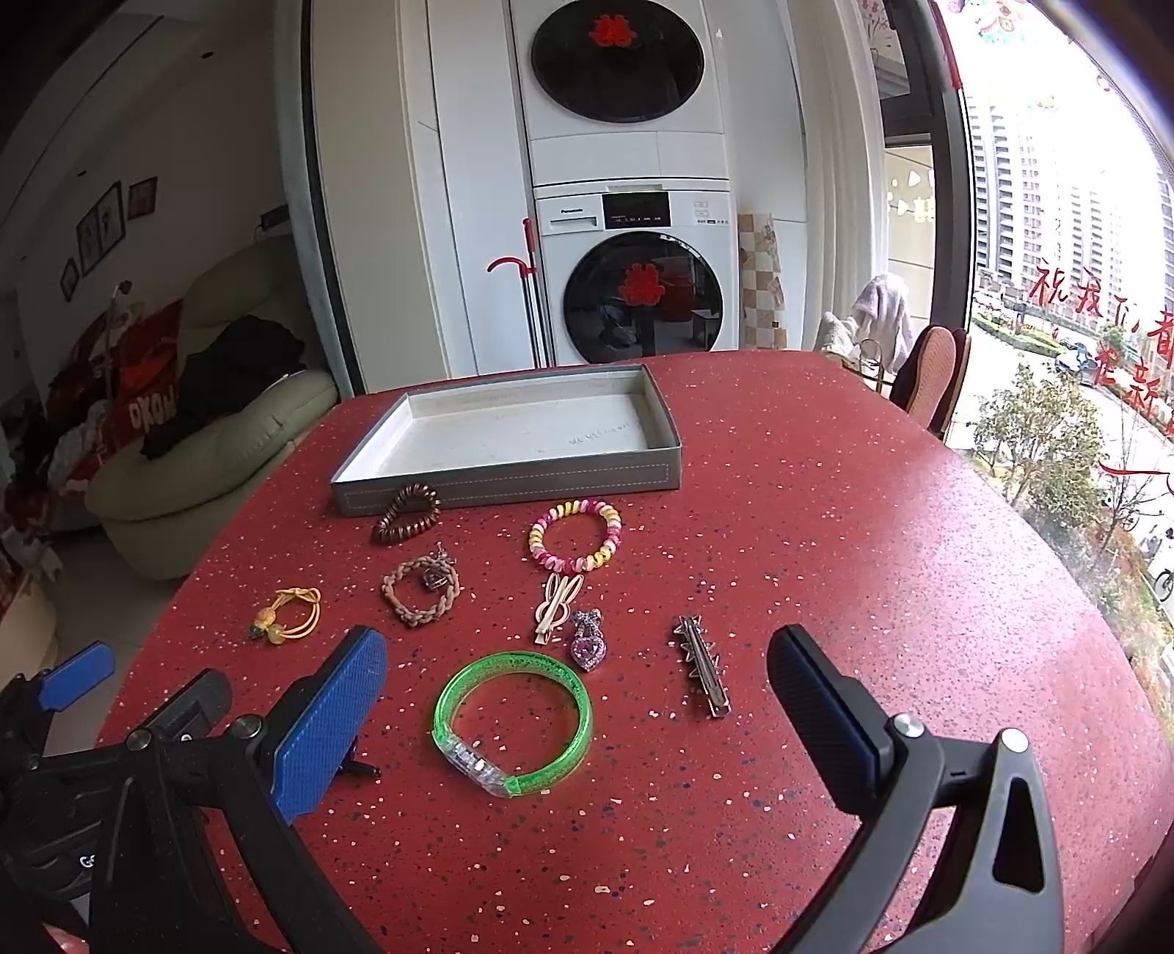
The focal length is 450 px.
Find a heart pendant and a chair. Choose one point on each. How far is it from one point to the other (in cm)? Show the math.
Heart pendant: at (588, 641), depth ≈ 22.6 cm
Chair: at (932, 374), depth ≈ 65.3 cm
Offset in the image plane ≈ 76.6 cm
Depth offset = 65.3 - 22.6 = 42.7 cm
Distance = √(offset in the image plane² + depth offset²) = √(76.6² + 42.7²) = 87.7 cm
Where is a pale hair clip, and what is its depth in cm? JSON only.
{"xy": [556, 598], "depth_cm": 26.2}
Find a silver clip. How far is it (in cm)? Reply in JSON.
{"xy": [701, 664], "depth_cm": 20.6}
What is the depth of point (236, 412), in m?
1.008
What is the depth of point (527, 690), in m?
0.215
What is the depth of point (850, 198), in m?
0.822
